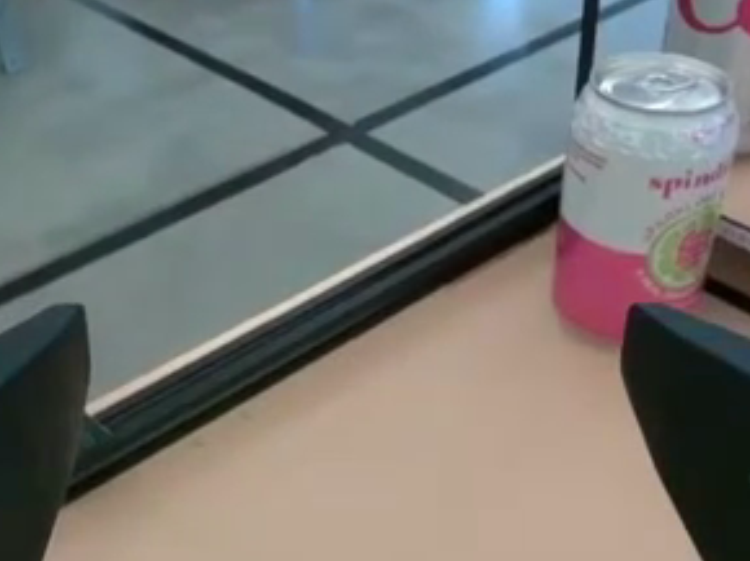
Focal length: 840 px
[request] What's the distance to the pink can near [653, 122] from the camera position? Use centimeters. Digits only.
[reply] 32.0
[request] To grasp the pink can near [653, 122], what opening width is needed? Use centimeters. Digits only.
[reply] 6.2
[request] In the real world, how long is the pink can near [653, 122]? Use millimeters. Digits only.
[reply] 124
